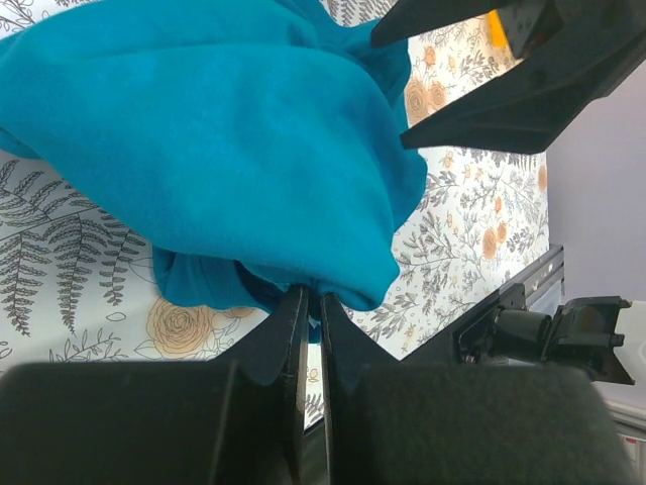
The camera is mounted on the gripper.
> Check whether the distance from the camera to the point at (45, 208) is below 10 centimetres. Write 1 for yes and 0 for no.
0
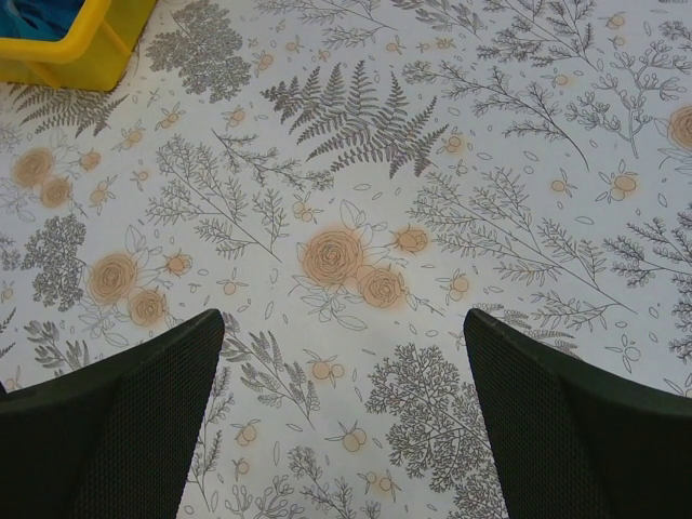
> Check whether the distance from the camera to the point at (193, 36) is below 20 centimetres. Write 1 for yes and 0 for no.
0
